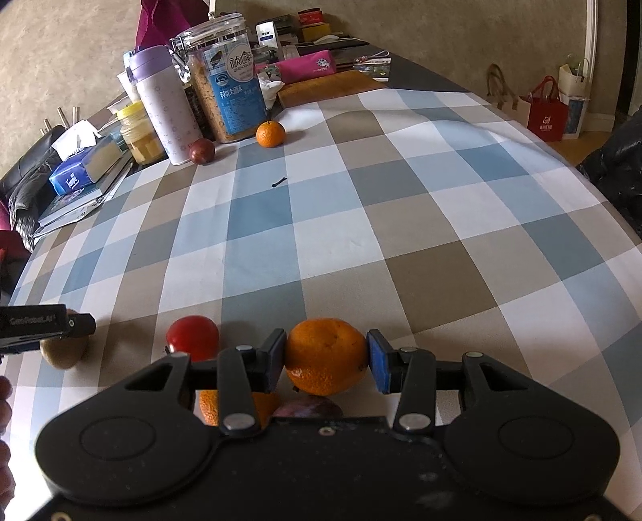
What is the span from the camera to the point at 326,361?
0.12 meters

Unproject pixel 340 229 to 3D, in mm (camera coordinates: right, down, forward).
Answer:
(10, -28, 246)

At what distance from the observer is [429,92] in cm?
41.2

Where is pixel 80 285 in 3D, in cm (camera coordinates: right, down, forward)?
(-29.7, 2.8, 26.6)

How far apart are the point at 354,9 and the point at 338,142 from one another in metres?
1.28

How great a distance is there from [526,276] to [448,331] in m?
0.08

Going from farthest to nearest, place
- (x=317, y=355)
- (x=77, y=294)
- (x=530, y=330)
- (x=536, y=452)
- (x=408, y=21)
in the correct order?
(x=408, y=21)
(x=77, y=294)
(x=530, y=330)
(x=317, y=355)
(x=536, y=452)

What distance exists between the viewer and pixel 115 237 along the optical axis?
31.0cm

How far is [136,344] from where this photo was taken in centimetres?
20.3

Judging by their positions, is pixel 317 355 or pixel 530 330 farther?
pixel 530 330

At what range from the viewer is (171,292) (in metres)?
0.23

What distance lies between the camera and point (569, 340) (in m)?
0.15

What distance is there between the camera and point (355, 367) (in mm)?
124

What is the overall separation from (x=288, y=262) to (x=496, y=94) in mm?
1904

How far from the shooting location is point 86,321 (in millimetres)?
169

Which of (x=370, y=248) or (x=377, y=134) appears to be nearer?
(x=370, y=248)

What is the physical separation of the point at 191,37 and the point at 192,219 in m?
0.25

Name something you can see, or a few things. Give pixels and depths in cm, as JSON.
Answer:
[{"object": "red tomato", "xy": [194, 338], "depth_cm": 17.1}, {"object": "dark red fruit", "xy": [202, 151], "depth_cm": 35.7}, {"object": "checked tablecloth", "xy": [361, 209], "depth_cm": 25.7}, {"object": "purple fruit", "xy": [309, 410], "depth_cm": 12.0}, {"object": "purple lid", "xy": [150, 63], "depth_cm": 27.7}, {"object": "tissue pack", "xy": [86, 168], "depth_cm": 38.7}]
